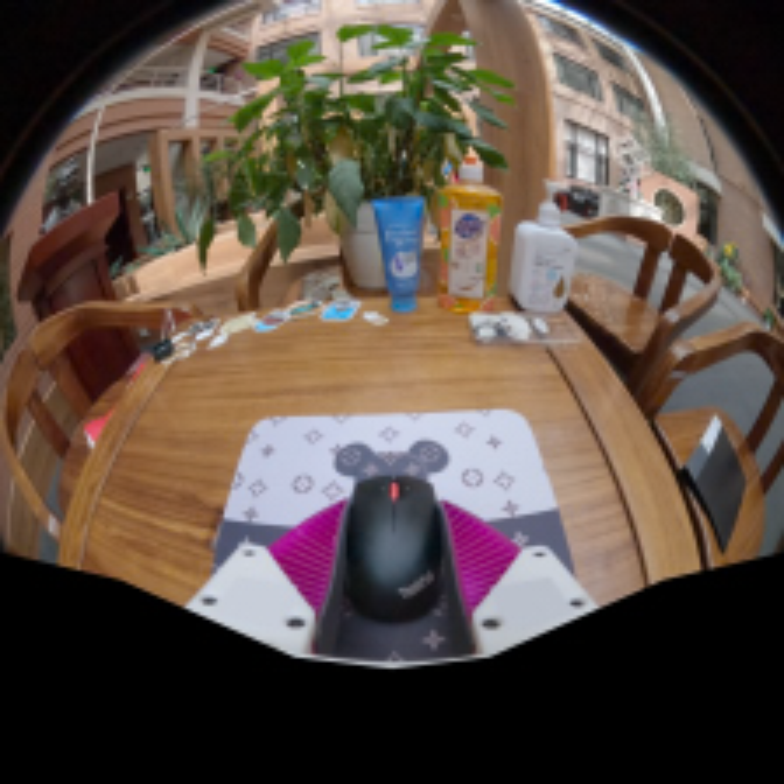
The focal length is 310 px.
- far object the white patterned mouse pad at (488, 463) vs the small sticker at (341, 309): The small sticker
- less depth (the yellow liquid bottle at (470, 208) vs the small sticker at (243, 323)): The yellow liquid bottle
